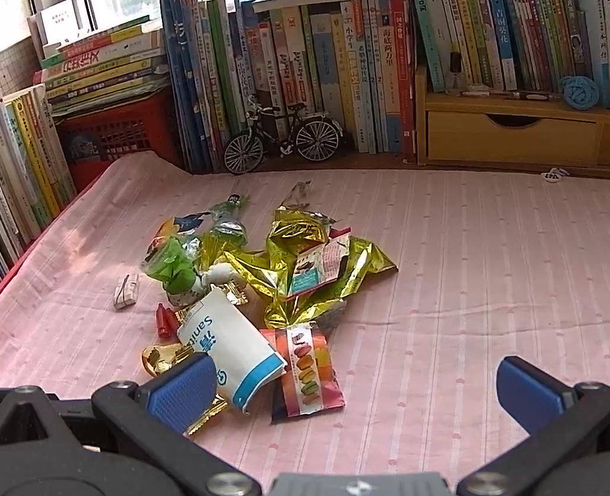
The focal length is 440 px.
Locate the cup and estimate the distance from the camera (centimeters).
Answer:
(229, 348), 34.2 centimeters

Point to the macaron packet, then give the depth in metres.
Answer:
(307, 372), 0.324 metres

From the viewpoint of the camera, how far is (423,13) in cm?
49.9

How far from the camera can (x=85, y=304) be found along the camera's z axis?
1.529 ft

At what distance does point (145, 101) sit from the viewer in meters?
0.593

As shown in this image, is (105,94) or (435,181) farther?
(105,94)

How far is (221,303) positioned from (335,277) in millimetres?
102

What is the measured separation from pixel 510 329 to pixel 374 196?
255 millimetres

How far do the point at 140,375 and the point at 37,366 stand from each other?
14.0 centimetres

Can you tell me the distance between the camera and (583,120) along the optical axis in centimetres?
47.7

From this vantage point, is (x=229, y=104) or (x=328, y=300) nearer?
(x=328, y=300)

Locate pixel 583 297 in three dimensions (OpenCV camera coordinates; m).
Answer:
(0.258, 0.047, 0.354)

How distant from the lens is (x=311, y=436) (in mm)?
308

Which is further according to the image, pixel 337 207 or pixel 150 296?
pixel 337 207

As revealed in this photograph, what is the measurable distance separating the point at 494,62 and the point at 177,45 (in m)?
0.440

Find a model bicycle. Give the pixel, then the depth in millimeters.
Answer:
(283, 137), 643 millimeters

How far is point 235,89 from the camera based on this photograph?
613mm

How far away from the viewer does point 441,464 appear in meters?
0.272

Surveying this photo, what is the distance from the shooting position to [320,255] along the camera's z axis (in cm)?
40.0

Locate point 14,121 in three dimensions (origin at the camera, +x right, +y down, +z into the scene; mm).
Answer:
(-456, -192, 558)
